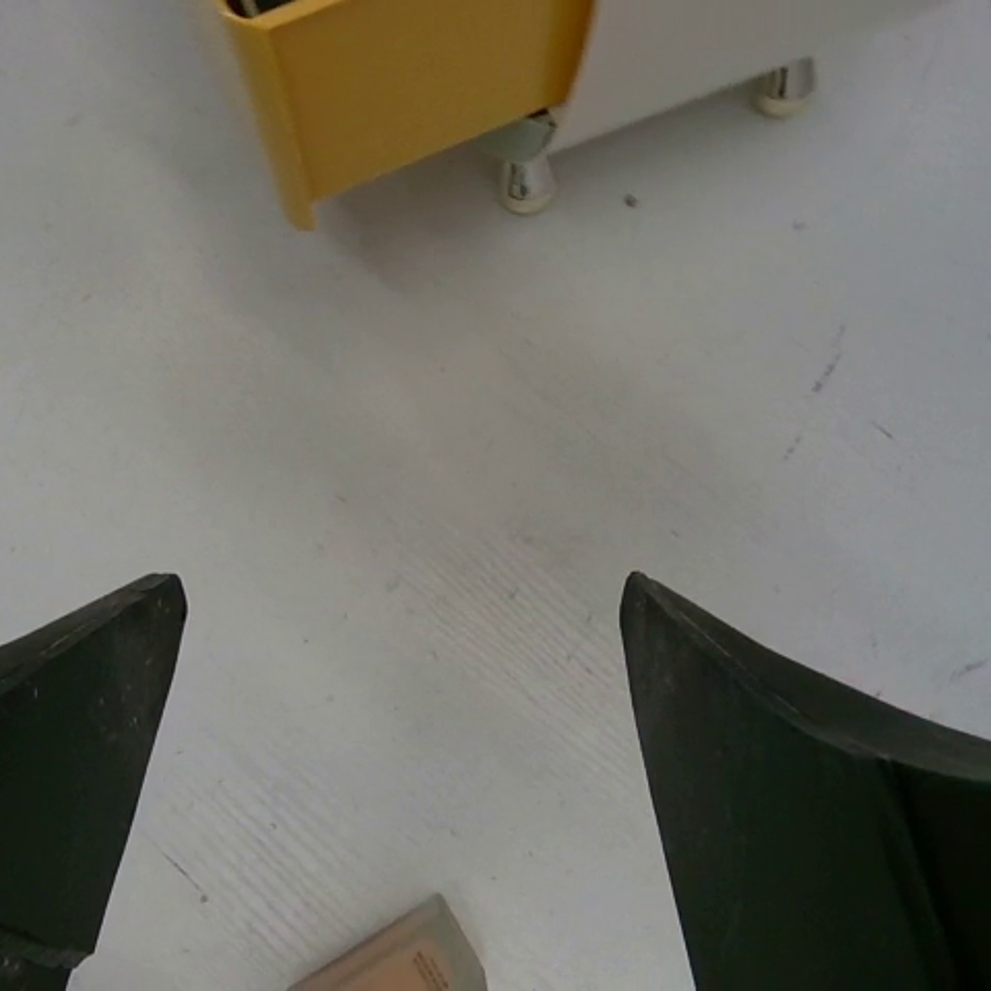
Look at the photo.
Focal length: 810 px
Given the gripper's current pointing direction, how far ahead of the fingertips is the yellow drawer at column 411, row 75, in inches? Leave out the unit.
5.3
